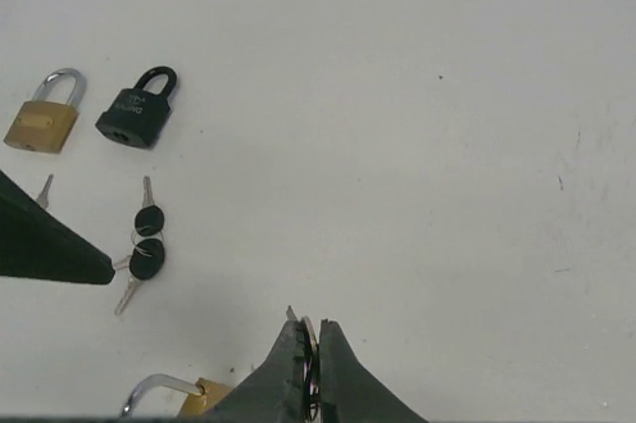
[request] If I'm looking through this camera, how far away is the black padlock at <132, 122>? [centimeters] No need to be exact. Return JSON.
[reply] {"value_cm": 45}
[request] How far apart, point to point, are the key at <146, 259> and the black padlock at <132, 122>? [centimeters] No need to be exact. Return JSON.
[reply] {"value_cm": 14}
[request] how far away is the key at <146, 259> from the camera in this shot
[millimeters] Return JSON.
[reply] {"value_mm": 412}
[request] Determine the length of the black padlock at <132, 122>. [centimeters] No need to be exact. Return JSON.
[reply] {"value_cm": 9}
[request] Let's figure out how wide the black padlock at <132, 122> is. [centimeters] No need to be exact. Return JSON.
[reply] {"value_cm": 5}
